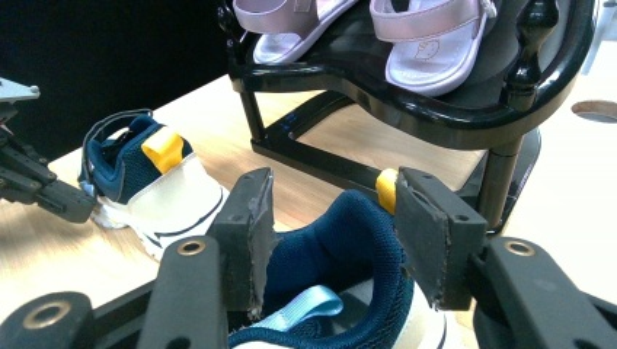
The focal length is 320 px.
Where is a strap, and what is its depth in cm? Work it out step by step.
Location: (267, 16)
Opposite edges: (237, 19), (317, 19)
Size in pixels = 317 − 237 = 80 px
Physical size ≈ 6.4 cm
Depth = focal length × physical size / size in pixels = 320 × 6.4 / 80 = 25.6 cm
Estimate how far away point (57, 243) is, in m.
0.306
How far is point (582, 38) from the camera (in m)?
0.171
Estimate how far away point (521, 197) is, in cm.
25.4
